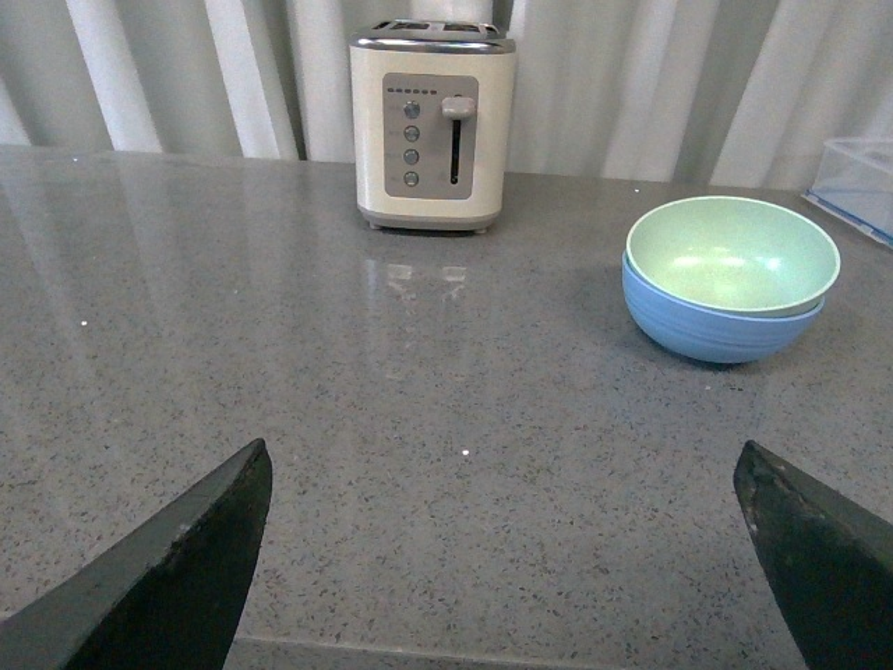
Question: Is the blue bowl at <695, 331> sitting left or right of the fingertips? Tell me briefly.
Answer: The answer is right.

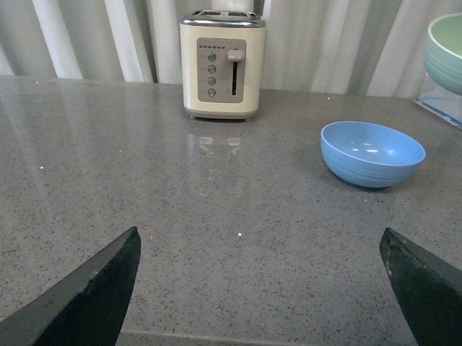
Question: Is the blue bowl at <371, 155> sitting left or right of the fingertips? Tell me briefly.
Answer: The answer is right.

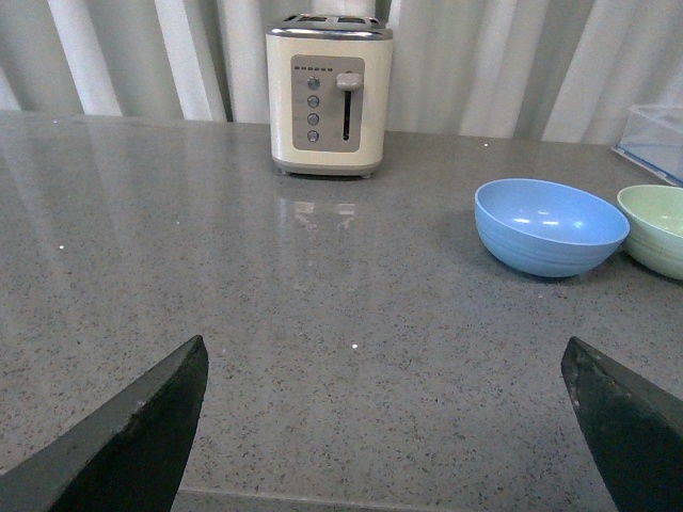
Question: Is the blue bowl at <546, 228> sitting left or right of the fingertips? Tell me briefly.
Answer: The answer is right.

